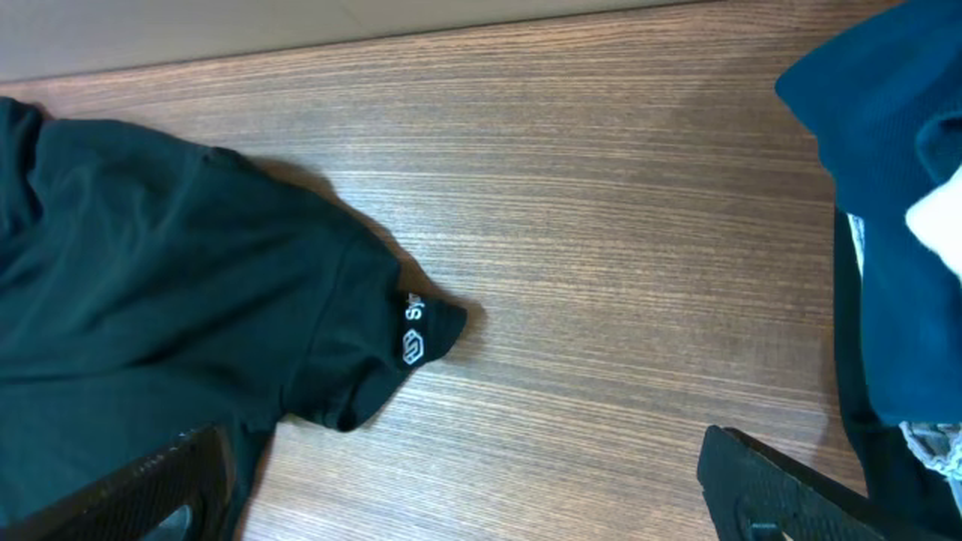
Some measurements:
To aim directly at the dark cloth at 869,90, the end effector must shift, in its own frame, up.
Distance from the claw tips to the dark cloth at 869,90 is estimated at 0.19 meters.
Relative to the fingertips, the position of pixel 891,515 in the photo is lower.
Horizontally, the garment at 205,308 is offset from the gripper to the left.
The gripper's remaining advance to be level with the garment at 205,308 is 0.24 meters.
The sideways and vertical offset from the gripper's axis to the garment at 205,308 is 0.20 meters left and 0.10 meters down.
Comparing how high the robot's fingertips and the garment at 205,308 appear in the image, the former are lower.
